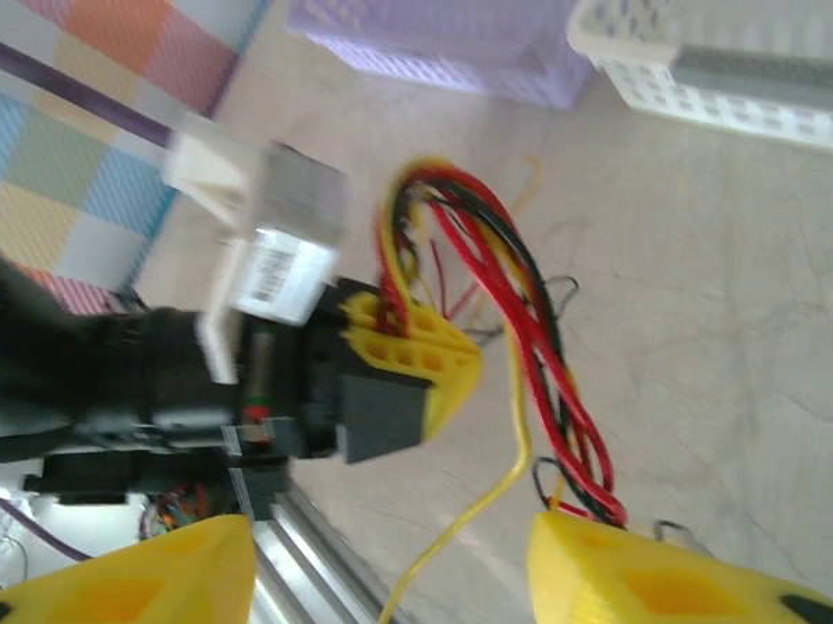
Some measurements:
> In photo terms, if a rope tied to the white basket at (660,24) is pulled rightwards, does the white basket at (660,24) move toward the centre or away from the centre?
away from the centre
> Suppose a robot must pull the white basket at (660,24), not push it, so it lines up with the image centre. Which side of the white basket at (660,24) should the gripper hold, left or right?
left
